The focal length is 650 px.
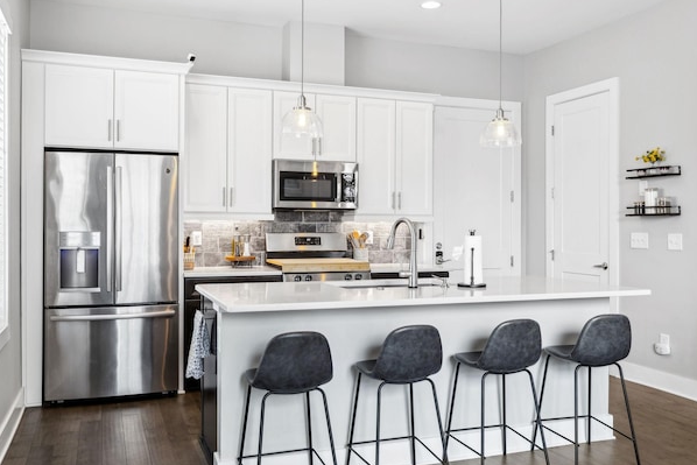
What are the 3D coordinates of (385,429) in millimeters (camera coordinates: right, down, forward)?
(192, 1031, 3404)

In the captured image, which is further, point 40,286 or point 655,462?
point 40,286

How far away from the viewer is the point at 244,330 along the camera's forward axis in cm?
314

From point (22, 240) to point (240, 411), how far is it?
2.28 m

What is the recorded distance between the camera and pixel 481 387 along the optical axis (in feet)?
10.9

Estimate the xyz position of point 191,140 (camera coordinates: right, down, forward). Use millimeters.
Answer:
(-1230, -722, 5105)

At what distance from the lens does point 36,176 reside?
448 centimetres

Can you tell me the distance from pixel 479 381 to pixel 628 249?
2365 mm

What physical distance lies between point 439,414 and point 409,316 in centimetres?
53

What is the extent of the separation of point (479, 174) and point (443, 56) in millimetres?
1194

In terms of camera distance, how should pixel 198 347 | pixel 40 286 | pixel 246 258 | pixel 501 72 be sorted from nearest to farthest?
pixel 198 347 < pixel 40 286 < pixel 246 258 < pixel 501 72

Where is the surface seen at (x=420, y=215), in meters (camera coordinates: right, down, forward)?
(0.64, -0.16, 5.84)

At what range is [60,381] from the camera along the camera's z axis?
449 centimetres

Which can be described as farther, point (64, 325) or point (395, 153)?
point (395, 153)

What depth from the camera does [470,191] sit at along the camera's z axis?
6352 mm

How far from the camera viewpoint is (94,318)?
4555 mm

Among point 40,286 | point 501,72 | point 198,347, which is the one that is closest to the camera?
point 198,347

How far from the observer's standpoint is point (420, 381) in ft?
10.6

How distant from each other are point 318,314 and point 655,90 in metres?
3.41

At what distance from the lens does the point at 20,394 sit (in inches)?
169

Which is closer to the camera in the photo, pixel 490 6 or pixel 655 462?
pixel 655 462

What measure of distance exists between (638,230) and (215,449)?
3.70 meters

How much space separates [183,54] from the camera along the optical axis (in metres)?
5.42
